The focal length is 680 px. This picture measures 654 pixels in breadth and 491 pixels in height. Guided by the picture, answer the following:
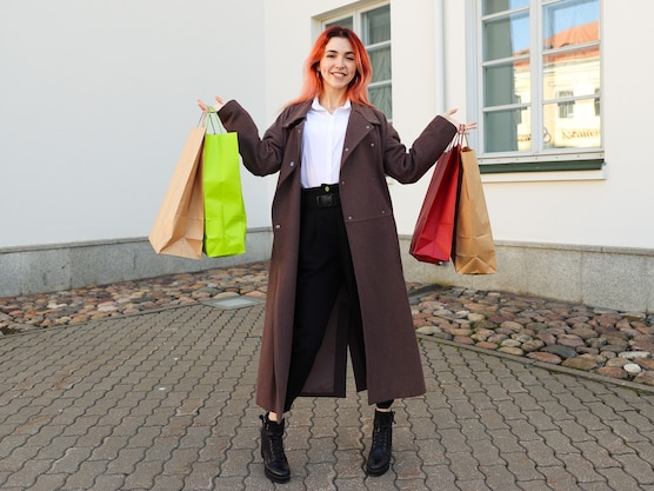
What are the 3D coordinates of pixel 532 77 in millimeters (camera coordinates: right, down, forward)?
(2091, -1714, 6892)

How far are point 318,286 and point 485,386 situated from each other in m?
1.78

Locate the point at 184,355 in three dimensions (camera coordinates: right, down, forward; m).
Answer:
(-1.13, 0.86, 5.36)

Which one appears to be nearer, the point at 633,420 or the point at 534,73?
the point at 633,420

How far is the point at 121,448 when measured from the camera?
3.52 meters

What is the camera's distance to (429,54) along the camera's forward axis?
25.1 ft

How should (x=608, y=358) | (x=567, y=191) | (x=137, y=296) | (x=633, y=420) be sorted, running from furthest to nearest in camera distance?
(x=137, y=296) > (x=567, y=191) > (x=608, y=358) > (x=633, y=420)

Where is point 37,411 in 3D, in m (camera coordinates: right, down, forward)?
(-1.76, 1.01, 4.12)

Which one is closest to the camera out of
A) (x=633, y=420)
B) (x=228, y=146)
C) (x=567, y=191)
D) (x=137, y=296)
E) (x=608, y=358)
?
(x=228, y=146)

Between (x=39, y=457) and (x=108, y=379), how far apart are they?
134 centimetres

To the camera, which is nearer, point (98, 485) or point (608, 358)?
point (98, 485)

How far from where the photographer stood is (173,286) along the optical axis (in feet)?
27.5

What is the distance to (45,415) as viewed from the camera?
13.3 feet

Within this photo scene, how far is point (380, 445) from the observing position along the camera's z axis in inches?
125

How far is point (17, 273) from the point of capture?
7.85 m

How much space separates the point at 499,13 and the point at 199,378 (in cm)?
499

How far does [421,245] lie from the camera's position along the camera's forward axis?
328 centimetres

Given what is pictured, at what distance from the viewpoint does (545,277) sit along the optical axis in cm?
670

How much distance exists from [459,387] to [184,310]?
3.59 meters

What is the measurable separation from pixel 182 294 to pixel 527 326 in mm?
3992

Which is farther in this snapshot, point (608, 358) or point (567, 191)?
point (567, 191)

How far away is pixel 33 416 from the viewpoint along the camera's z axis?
4040mm

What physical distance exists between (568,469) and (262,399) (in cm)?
144
